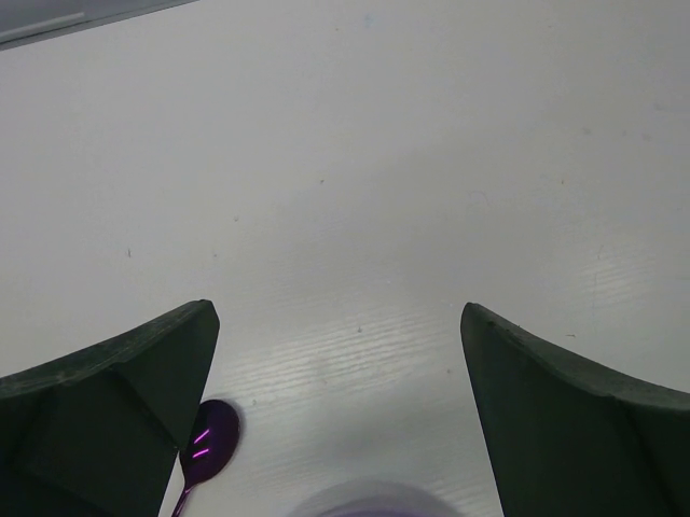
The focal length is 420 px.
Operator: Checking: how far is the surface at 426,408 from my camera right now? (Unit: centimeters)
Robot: 29.1
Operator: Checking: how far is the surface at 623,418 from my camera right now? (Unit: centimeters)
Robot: 6.0
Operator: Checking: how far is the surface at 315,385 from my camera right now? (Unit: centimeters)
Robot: 30.2
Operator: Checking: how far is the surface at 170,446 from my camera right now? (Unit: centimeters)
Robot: 11.7
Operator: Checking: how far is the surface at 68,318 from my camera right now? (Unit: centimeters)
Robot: 33.0
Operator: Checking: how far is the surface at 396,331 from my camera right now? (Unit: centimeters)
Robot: 30.8
